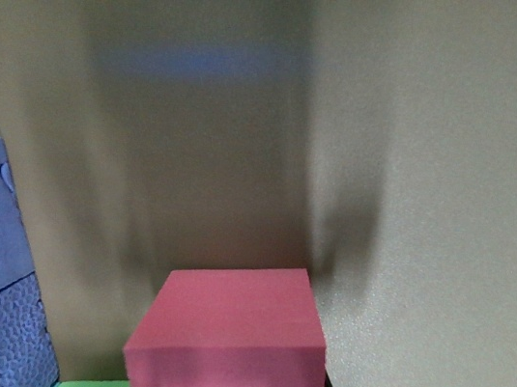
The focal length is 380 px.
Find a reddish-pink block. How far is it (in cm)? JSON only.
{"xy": [225, 352], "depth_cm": 10.7}
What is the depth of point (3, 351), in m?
0.156
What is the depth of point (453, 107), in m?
0.144
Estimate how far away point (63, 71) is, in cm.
15.1
